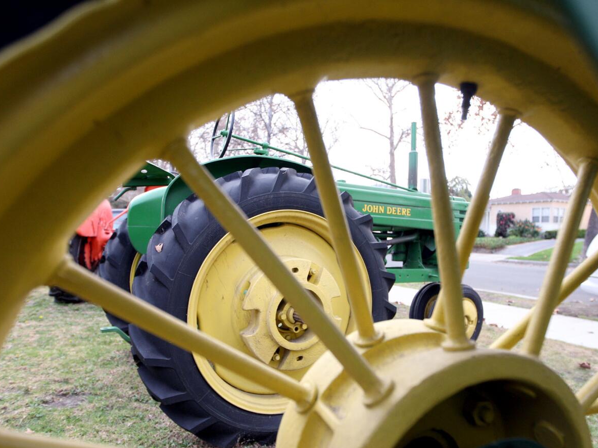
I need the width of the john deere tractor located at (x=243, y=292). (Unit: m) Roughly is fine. 1.93 m
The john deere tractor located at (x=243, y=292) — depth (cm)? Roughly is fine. 299 cm
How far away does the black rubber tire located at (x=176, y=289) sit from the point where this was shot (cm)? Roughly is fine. 278 cm
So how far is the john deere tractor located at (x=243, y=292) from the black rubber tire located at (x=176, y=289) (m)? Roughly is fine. 0.37 m
